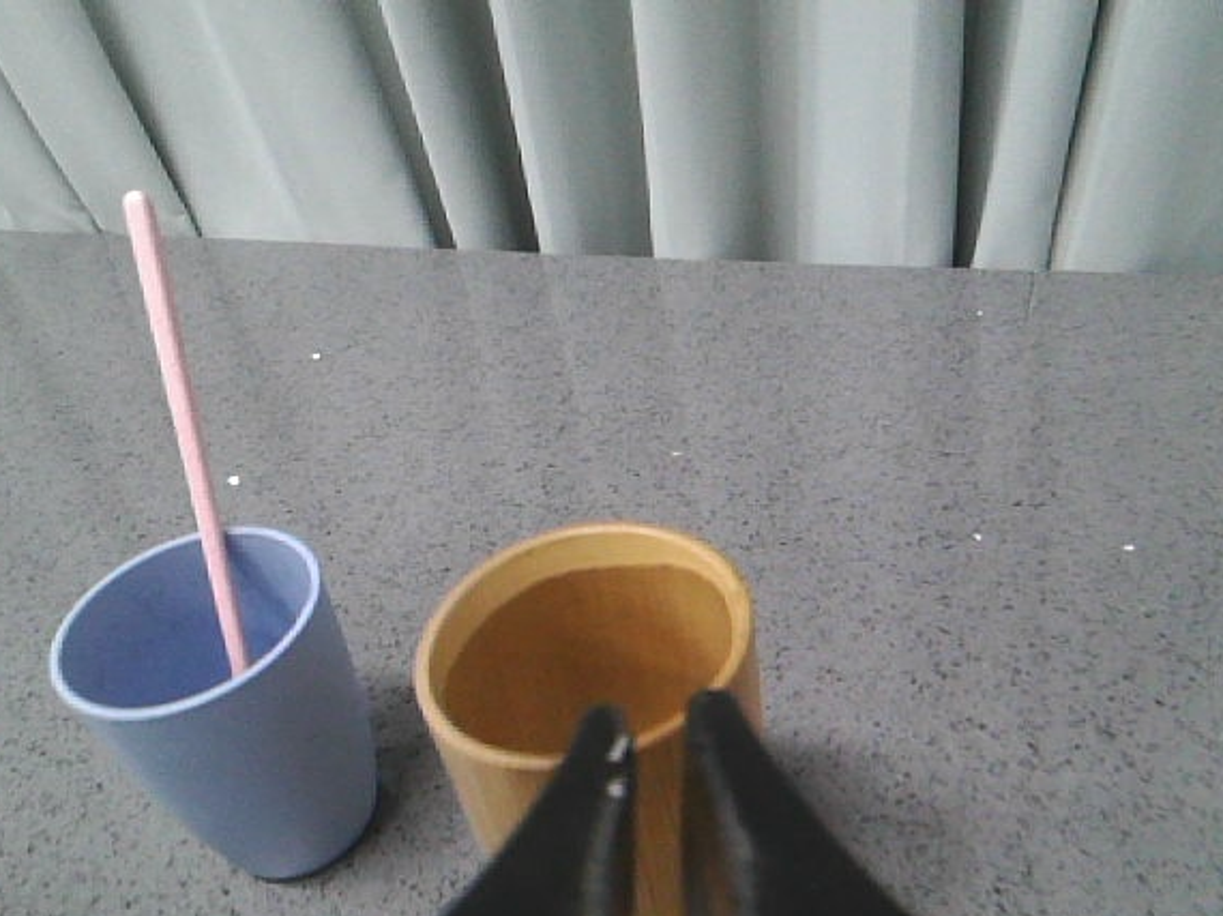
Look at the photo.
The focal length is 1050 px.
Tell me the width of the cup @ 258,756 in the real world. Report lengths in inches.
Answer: Just about 2.8 in.
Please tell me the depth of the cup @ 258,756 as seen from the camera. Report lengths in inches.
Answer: It's about 12.0 in away.
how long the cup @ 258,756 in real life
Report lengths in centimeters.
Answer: Best guess, 11.5 cm.
